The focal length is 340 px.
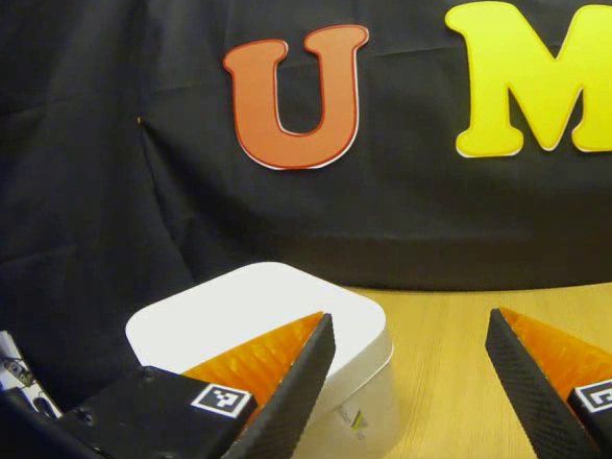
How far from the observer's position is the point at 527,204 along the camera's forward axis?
0.451 m

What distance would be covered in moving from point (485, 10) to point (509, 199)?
36.0cm

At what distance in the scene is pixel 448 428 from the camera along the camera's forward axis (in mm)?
355

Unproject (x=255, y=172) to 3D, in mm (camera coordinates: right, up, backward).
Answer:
(-102, 122, -649)

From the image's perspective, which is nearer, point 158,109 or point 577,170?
point 577,170

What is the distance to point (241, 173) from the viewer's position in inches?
26.23

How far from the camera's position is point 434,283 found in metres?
0.598

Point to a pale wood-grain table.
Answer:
(448, 420)

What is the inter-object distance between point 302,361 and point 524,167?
0.488m

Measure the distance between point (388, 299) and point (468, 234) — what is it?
0.795ft

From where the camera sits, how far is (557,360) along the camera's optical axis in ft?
0.273

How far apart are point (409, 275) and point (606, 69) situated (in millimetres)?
551

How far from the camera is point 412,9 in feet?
1.335

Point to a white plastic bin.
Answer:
(349, 379)

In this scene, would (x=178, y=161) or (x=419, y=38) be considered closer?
(x=419, y=38)

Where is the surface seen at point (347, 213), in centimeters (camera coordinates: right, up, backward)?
(7.5, 3.3, -59.6)

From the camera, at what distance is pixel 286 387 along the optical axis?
10.0cm

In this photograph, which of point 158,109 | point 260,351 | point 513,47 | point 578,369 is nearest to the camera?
point 578,369

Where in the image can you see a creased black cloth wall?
[64,107]

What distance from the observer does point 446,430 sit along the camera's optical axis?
35.4 cm
